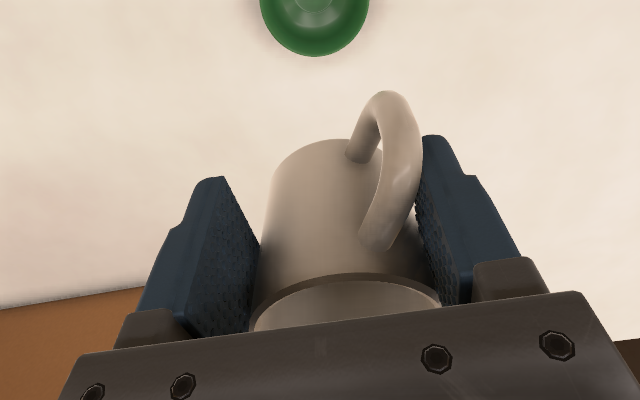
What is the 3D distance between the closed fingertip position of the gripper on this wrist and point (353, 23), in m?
0.29

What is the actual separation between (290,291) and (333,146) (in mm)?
68

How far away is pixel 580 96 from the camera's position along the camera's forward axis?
0.46 m

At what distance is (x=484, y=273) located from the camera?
73 millimetres

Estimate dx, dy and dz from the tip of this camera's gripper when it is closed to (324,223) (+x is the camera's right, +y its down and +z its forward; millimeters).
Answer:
(-1, 8, -10)

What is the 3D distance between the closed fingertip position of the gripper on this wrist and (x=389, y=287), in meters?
0.06

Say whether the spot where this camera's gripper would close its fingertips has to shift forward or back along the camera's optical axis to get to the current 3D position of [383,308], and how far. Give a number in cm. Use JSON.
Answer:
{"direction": "forward", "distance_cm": 3.2}

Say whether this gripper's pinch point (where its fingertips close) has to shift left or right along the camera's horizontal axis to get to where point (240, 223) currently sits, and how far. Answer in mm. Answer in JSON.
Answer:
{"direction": "left", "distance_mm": 30}

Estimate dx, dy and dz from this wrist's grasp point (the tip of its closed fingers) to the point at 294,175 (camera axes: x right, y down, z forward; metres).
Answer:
(-0.012, -0.009, 0.018)

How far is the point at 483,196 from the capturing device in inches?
3.52

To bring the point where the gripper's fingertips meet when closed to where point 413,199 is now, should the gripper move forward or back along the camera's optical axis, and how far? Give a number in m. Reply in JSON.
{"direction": "back", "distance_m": 0.031}

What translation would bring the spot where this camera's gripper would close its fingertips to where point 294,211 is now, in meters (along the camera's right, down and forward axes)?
(-0.011, 0.005, 0.001)

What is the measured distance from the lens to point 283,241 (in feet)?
0.41

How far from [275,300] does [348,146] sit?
0.217ft

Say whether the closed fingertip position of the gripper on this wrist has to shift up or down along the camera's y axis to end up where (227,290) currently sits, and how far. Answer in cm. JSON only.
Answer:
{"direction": "down", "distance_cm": 2.7}

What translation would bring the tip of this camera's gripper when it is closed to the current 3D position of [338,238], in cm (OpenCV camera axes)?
(0.4, 1.2, -1.6)

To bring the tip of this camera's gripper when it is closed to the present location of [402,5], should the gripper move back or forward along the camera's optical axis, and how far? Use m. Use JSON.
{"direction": "forward", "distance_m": 0.250}

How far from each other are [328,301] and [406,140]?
0.10 m

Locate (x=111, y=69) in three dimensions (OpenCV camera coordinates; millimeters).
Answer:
(-235, -147, 417)

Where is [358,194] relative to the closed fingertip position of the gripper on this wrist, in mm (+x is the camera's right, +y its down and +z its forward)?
(12, -2, 0)
